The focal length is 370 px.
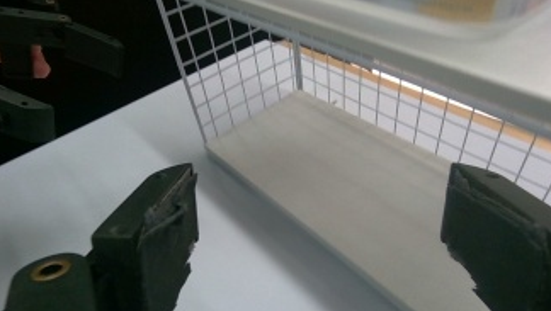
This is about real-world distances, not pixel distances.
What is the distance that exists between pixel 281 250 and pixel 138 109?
1.101 feet

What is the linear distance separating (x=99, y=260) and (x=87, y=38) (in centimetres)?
22.9

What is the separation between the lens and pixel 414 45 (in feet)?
0.516

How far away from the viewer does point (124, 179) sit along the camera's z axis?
431 mm

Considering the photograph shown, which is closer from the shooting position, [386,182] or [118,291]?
[118,291]

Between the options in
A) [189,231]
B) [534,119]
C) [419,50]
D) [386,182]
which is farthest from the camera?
[386,182]

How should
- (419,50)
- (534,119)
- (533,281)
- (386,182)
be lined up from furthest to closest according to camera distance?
(386,182) > (419,50) > (534,119) > (533,281)

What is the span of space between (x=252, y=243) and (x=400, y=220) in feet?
0.440

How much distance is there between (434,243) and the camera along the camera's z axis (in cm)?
29.1

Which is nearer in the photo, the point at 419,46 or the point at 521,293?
the point at 521,293

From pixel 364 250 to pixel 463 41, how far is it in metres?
0.191

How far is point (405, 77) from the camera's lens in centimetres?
16.1

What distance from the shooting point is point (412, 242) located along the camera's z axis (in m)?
0.296

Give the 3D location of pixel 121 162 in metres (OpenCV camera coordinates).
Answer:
(-0.189, 0.009, 0.459)

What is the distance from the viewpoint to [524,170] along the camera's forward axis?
1.129 feet

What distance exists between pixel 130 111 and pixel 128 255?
0.519 meters

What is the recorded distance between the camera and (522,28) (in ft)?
0.510

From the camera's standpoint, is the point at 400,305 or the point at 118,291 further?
the point at 400,305

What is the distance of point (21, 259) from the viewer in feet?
1.188

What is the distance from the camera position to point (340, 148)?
0.394m

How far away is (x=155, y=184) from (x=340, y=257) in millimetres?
241

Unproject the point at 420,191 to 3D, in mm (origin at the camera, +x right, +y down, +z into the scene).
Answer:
(134, 33, 333)

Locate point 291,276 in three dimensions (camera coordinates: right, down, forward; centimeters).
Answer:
(1.4, 10.2, 30.8)
